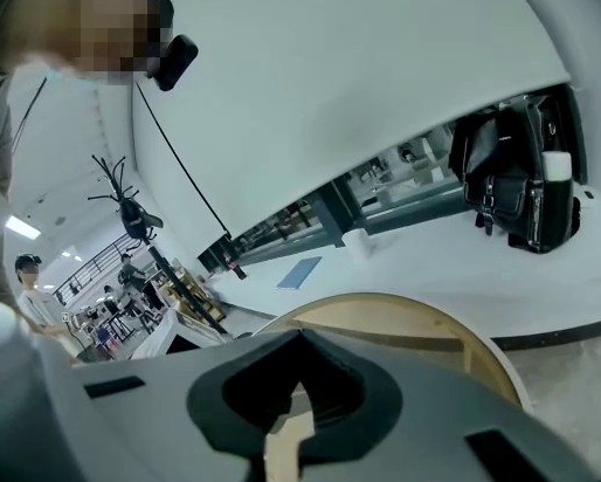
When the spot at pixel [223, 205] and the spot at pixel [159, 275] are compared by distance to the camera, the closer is the spot at pixel [223, 205].
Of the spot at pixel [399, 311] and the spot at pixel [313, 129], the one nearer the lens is the spot at pixel [399, 311].
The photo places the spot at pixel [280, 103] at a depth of 51.9 centimeters.
